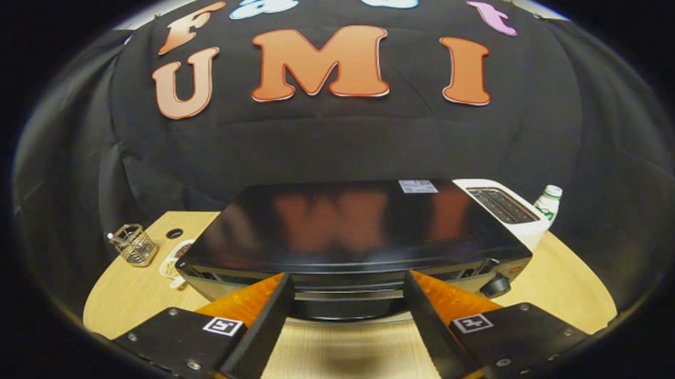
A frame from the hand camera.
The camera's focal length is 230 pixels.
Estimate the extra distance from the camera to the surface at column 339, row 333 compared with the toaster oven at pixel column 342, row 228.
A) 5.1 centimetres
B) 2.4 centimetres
A) 5.1 centimetres
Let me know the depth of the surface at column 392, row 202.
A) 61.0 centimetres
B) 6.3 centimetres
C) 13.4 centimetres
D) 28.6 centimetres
D) 28.6 centimetres
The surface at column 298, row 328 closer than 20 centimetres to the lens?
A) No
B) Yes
A) No
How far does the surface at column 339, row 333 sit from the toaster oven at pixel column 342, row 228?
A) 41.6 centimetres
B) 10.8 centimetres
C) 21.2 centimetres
C) 21.2 centimetres
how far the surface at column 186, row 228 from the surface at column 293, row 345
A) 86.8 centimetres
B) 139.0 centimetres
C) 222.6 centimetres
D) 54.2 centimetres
D) 54.2 centimetres
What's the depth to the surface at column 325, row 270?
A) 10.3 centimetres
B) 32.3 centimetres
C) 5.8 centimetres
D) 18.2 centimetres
D) 18.2 centimetres
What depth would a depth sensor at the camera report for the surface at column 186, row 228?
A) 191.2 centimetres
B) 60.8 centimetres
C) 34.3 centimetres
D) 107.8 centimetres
B) 60.8 centimetres
